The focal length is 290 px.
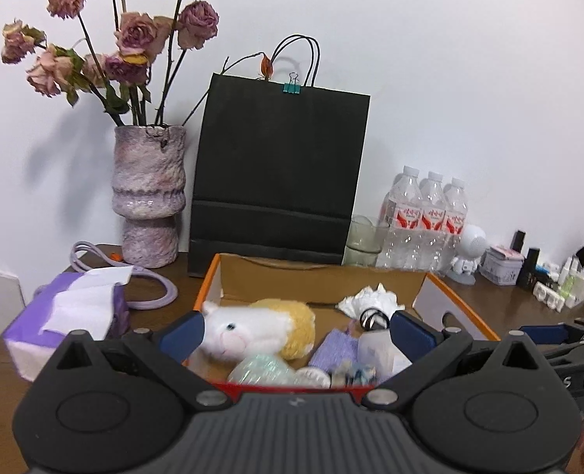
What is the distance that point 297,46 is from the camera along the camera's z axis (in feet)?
1.526

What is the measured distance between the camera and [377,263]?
0.577m

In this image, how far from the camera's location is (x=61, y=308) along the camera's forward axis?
0.676ft

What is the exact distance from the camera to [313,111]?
41.8 cm

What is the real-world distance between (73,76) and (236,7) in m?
0.325

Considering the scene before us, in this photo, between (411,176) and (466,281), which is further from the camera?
(466,281)

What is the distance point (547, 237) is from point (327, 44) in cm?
86.8

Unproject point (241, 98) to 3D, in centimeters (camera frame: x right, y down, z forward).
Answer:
(-7.7, -21.1, 40.3)

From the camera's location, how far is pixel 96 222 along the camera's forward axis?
0.528 meters

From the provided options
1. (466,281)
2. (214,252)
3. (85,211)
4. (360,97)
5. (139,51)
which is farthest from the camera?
(466,281)

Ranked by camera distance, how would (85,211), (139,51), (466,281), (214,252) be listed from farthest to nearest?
(466,281)
(85,211)
(214,252)
(139,51)

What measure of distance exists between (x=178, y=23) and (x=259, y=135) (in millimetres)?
212

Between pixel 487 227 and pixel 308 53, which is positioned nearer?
pixel 308 53

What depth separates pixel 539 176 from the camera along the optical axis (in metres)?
0.598

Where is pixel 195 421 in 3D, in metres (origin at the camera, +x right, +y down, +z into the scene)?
(-0.020, 0.038, 0.049)

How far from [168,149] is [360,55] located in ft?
1.303

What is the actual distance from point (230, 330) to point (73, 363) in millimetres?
170

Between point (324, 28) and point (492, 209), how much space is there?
58.6 cm

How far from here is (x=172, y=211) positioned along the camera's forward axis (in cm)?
44.3

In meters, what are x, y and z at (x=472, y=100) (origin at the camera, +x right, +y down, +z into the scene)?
(0.413, -0.317, 0.521)

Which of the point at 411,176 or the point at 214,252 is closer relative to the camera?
the point at 214,252

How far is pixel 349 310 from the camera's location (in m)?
0.407

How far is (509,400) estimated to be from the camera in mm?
46
